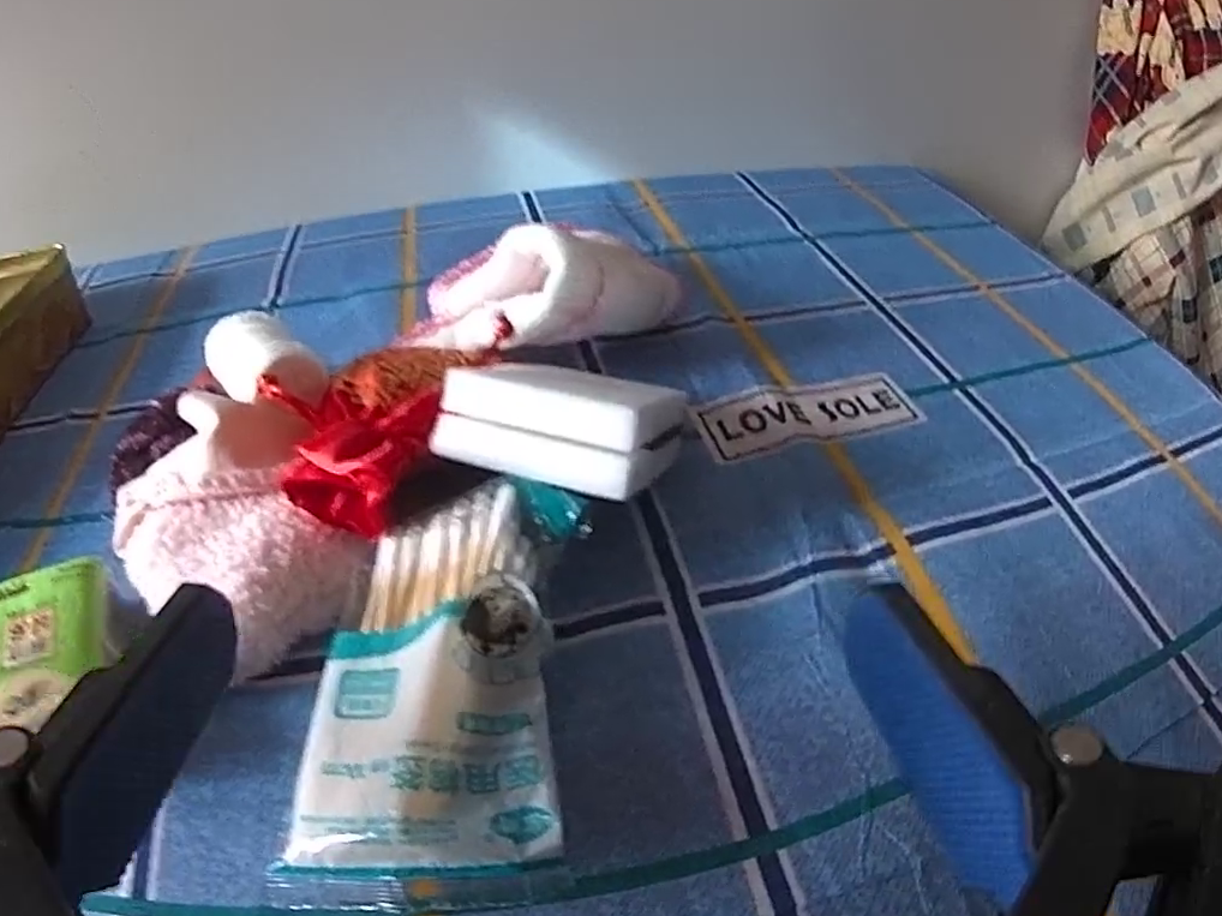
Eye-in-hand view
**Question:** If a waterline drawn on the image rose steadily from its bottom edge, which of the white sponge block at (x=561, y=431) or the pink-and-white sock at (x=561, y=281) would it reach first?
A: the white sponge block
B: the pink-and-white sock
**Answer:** A

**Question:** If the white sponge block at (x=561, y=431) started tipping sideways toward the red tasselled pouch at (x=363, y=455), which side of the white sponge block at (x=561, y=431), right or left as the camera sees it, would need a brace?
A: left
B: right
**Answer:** A

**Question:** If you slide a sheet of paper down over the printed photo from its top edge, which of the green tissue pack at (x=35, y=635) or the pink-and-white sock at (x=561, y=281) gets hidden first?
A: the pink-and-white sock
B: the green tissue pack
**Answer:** A

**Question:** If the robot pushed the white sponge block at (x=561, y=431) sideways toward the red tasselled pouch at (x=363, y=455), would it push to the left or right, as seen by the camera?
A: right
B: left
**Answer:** B

